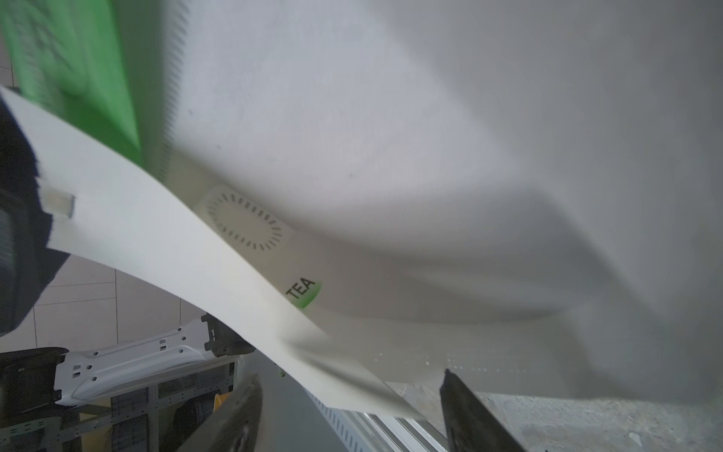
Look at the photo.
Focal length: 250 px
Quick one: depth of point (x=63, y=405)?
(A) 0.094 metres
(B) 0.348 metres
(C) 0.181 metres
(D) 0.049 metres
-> (B)
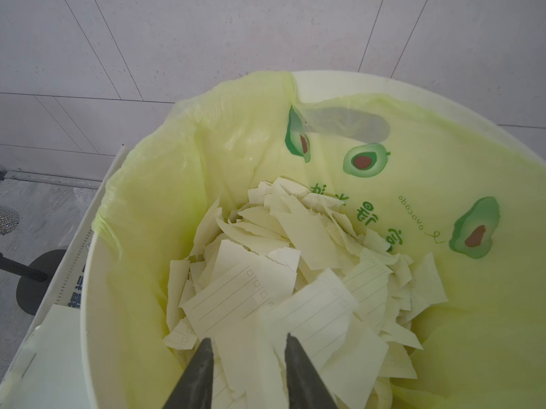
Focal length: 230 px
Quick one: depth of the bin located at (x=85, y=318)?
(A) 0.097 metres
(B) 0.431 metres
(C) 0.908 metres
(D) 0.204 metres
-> (A)
